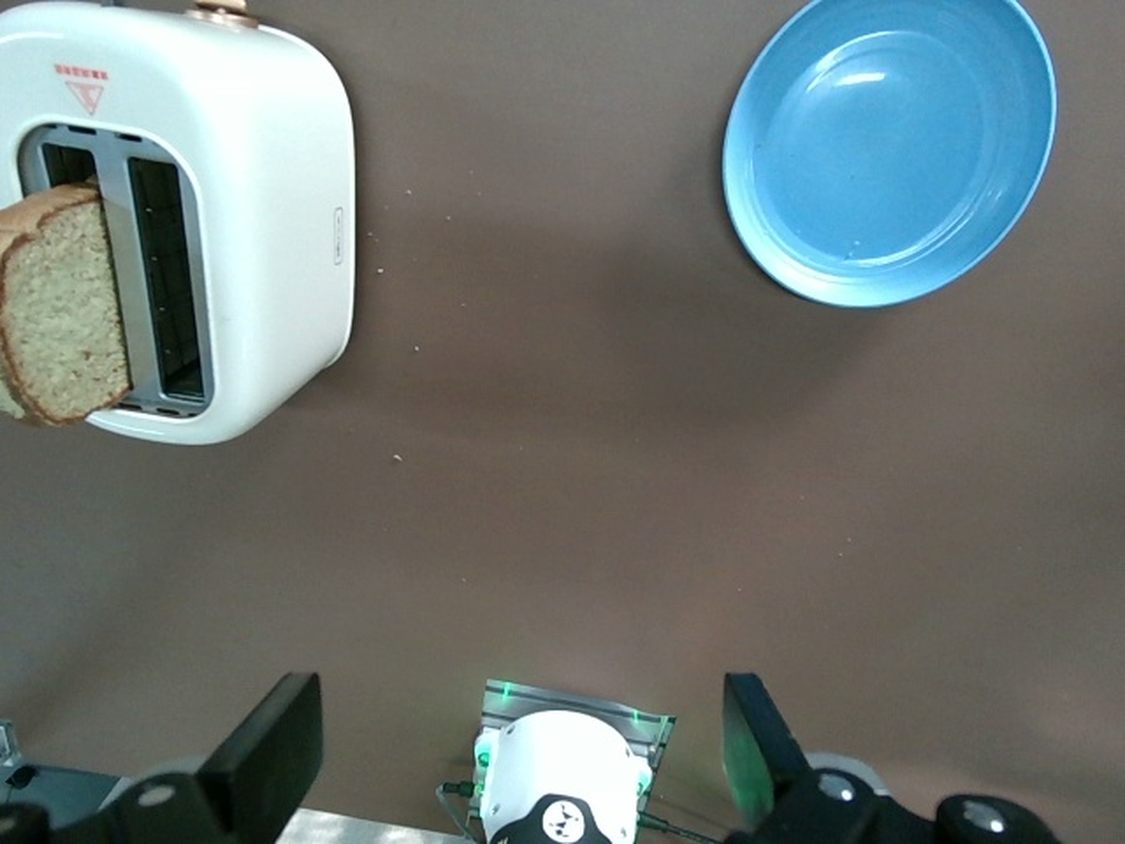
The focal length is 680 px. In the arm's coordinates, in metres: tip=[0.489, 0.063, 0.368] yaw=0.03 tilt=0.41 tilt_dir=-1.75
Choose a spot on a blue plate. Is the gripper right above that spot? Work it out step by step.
Blue plate: pixel (892, 127)
Spot straight below the gripper: (598, 272)
Offset right in the image ≈ 0.189 m
Offset up in the image ≈ 0.095 m
Image right, in the arm's axes = (cos(yaw), sin(yaw)) = (cos(0.03), sin(0.03)) = (1.000, 0.030)
Image up, in the arm's axes = (-sin(yaw), cos(yaw)) = (-0.030, 1.000)
Move = offset right * image right + offset up * image up = 0.189 * (1.000, 0.030) + 0.095 * (-0.030, 1.000) = (0.186, 0.101) m
Goal = tip + move = (0.489, 0.063) + (0.186, 0.101) = (0.675, 0.164) m
Length of the move = sqrt(0.186^2 + 0.101^2) = 0.212 m
Lined up (within 0.02 m)? 0.212 >= 0.02, so no
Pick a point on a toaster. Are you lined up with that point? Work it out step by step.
Toaster: pixel (204, 118)
Spot straight below the gripper: (598, 272)
Offset right in the image ≈ -0.177 m
Offset up in the image ≈ 0.115 m
Image right, in the arm's axes = (cos(yaw), sin(yaw)) = (cos(0.03), sin(0.03)) = (1.000, 0.030)
Image up, in the arm's axes = (-sin(yaw), cos(yaw)) = (-0.030, 1.000)
Move = offset right * image right + offset up * image up = -0.177 * (1.000, 0.030) + 0.115 * (-0.030, 1.000) = (-0.180, 0.110) m
Goal = tip + move = (0.489, 0.063) + (-0.180, 0.110) = (0.309, 0.173) m
Length of the move = sqrt((-0.180)^2 + 0.110^2) = 0.211 m
Lined up (within 0.02 m)? 0.211 >= 0.02, so no
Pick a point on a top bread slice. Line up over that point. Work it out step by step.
Top bread slice: pixel (64, 361)
Spot straight below the gripper: (598, 272)
Offset right in the image ≈ -0.254 m
Offset up in the image ≈ 0.011 m (measured in the arm's xy plane; from this camera angle, the point appears below the landing spot)
Image right, in the arm's axes = (cos(yaw), sin(yaw)) = (cos(0.03), sin(0.03)) = (1.000, 0.030)
Image up, in the arm's axes = (-sin(yaw), cos(yaw)) = (-0.030, 1.000)
Move = offset right * image right + offset up * image up = -0.254 * (1.000, 0.030) + 0.011 * (-0.030, 1.000) = (-0.254, 0.003) m
Goal = tip + move = (0.489, 0.063) + (-0.254, 0.003) = (0.235, 0.066) m
Length of the move = sqrt((-0.254)^2 + 0.003^2) = 0.254 m
Lined up before moving (within 0.02 m)? 0.254 >= 0.02, so no
